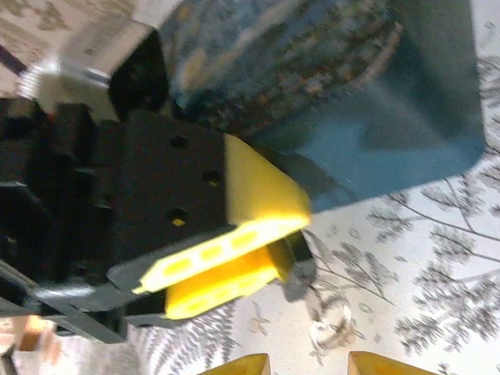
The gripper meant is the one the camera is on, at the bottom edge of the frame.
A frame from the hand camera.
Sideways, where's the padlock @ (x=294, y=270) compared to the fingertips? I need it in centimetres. left 0.4
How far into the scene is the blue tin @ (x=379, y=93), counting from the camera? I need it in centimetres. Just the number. 10.7
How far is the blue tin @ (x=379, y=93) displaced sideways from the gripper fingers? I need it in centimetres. right 2.1
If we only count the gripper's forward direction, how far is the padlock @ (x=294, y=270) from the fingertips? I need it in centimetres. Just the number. 4.9
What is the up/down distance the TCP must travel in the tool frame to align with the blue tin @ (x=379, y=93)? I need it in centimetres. up 6.1
